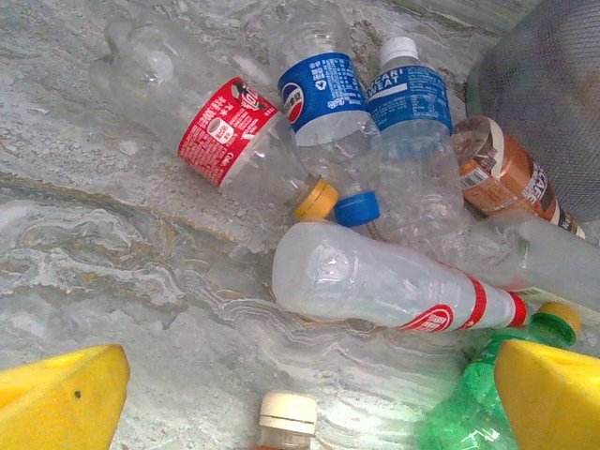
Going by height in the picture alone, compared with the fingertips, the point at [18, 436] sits lower.
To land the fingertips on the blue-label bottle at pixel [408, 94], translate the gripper 70 millimeters right, 44 millimeters up and 207 millimeters forward.
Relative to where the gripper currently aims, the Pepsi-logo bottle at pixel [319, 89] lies 6 millimeters right and 49 millimeters up.
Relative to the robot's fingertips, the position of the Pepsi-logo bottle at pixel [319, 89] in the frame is higher.
